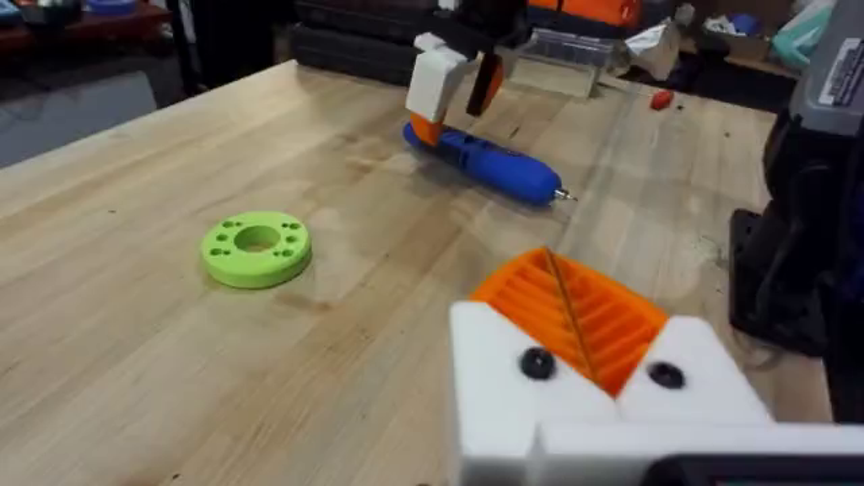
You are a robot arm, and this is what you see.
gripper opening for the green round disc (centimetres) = 9.0
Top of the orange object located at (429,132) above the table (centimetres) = 7.1
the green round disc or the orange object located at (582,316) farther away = green round disc
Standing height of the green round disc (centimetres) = 2.1
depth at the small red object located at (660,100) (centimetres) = 79.2
